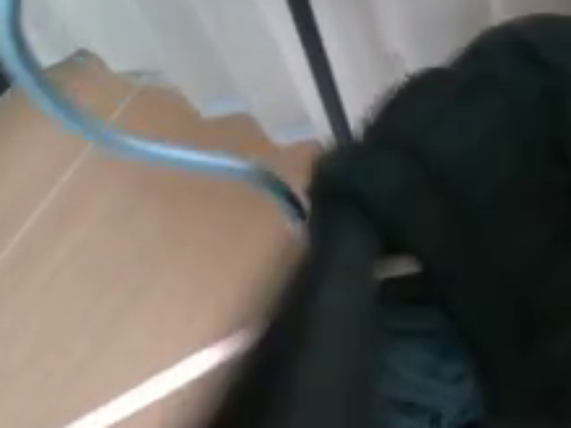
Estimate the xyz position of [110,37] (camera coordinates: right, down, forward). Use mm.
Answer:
(-323, -340, 1759)

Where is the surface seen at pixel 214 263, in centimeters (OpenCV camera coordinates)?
(-12.1, 9.0, 160.2)

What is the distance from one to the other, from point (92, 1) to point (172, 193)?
14.74 inches

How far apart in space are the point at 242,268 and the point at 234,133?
1.054 feet

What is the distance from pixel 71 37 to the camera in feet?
6.087

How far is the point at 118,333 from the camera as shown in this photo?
157.5 cm

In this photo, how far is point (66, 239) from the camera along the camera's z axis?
1.725 meters

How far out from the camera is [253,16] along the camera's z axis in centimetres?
137.2

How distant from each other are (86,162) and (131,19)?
325mm

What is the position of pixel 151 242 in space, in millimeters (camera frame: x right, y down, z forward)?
(-236, 54, 1667)

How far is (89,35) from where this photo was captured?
179.8cm

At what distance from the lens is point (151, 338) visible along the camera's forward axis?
1.549 meters

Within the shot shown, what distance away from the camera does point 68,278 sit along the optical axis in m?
1.671

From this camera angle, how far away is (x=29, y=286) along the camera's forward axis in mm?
1683

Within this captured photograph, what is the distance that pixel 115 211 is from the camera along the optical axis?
5.682ft
